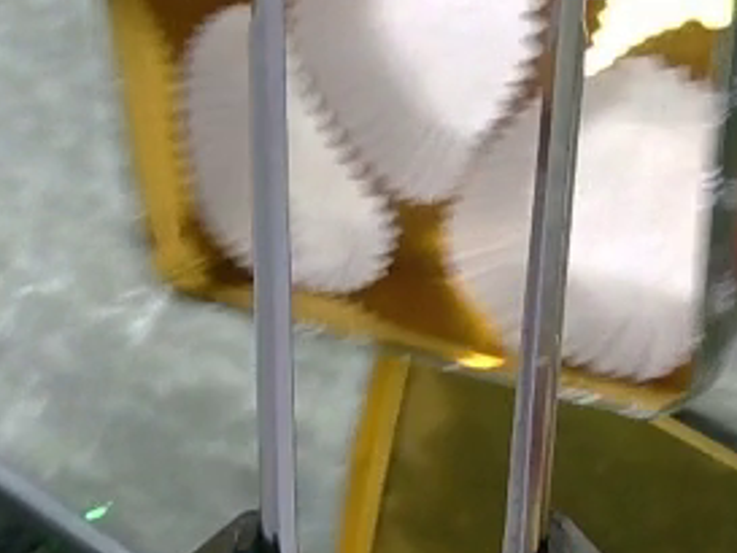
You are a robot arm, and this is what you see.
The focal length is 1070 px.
How far into the scene is the paper cups located at (417, 20), counting from the camera (m)?

0.280 m

What's the distance from my viewpoint to the spot at pixel (452, 319) (m)?

0.289 m

How much more distant from the viewpoint is the spot at pixel (14, 397) than the spot at pixel (236, 451) (m)?

0.073 m

The spot at pixel (638, 33) and the spot at pixel (58, 346): which is further from the camera?

The spot at pixel (58, 346)

How far from the spot at pixel (236, 451) is the spot at pixel (58, 346) (m)?

0.097 m

How much distance separates the camera from the spot at pixel (495, 182) (m)?

0.278 m

Looking at this photo, what's the depth of the spot at pixel (633, 71) (m)?

0.247 m

